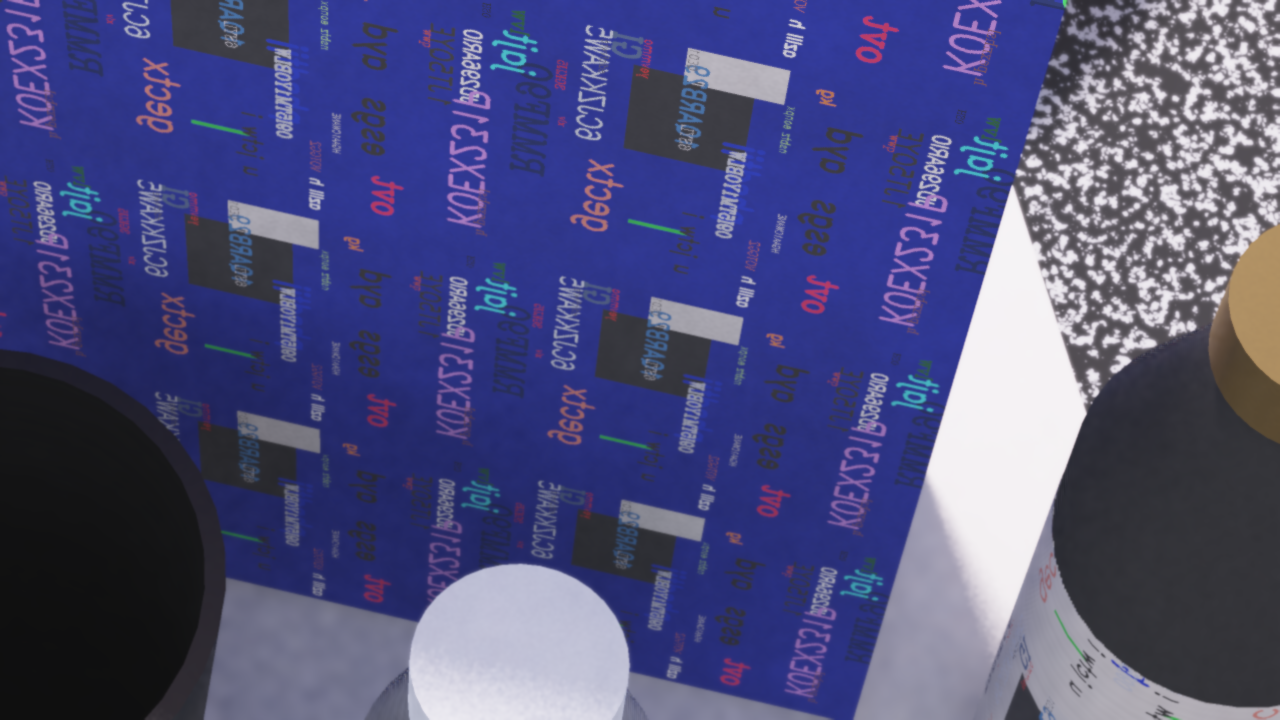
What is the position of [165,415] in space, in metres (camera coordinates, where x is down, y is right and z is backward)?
(0.009, -0.077, -0.602)

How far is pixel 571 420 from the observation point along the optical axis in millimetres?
574

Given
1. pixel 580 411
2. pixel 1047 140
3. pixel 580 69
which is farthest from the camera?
pixel 1047 140

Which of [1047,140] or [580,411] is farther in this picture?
[1047,140]

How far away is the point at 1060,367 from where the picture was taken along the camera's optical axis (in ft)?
2.245

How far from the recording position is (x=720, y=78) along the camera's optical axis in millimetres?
487

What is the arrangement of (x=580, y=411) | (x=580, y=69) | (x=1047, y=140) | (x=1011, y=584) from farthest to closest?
1. (x=1047, y=140)
2. (x=1011, y=584)
3. (x=580, y=411)
4. (x=580, y=69)

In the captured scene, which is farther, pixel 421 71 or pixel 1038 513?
pixel 1038 513

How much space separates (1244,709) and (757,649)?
0.365 ft

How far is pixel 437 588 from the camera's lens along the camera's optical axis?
0.635 metres

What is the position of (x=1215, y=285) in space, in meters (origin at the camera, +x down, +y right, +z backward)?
(-0.014, 0.109, -0.698)

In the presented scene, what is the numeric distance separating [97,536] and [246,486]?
53 millimetres

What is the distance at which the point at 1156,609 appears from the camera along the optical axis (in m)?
0.526

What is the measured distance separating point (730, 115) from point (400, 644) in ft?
0.598

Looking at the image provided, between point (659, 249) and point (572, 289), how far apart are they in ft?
0.066

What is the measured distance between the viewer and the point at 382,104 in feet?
1.672

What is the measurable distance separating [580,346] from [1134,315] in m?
0.172

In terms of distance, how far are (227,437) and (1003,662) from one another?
13.1cm

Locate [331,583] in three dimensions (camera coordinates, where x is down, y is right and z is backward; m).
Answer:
(0.039, -0.054, -0.642)

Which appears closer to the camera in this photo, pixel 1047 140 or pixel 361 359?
pixel 361 359

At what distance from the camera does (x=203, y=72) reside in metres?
0.513

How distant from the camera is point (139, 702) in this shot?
0.598m

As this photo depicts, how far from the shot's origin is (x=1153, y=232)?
2.305 ft
